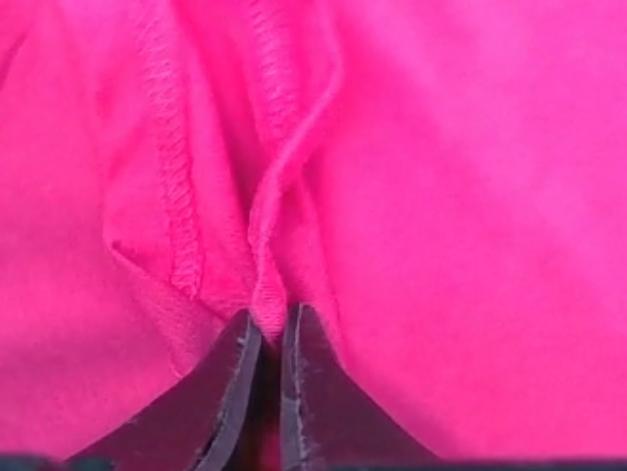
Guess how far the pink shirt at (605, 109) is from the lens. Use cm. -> around 17.0 centimeters
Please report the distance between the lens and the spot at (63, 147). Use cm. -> around 16.1 centimeters
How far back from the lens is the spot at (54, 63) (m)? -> around 0.162 meters
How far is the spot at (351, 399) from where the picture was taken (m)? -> around 0.095 meters
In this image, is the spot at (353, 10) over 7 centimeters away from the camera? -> yes
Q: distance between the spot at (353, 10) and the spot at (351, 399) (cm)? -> around 10.6 centimeters
